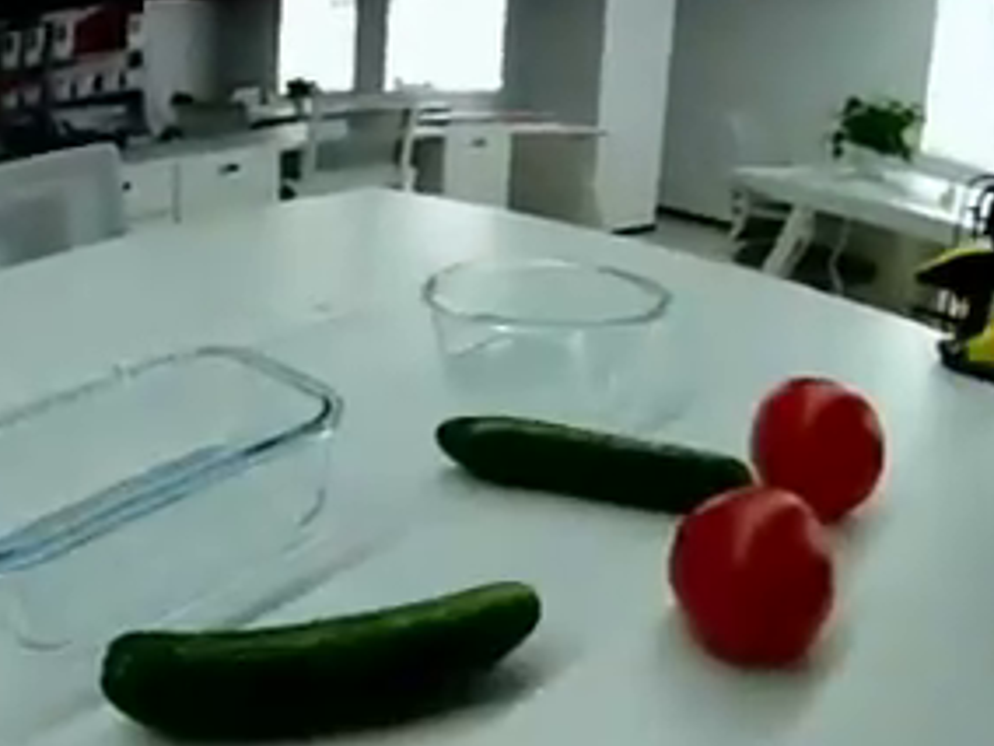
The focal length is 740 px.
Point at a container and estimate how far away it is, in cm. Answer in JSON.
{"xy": [120, 506], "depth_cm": 24.3}
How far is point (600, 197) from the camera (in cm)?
391.4
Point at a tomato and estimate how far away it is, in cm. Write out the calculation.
Pixel: (750, 562)
Opposite edges: (750, 488), (750, 663)
Apparent size = 663 - 488 = 175 px
Physical size ~ 6.6 cm
Depth = focal length * physical size / apparent size = 740 * 6.6 / 175 = 27.9 cm
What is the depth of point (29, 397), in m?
0.44
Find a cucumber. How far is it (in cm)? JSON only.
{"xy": [390, 663], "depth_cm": 23.8}
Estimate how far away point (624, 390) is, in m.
0.51
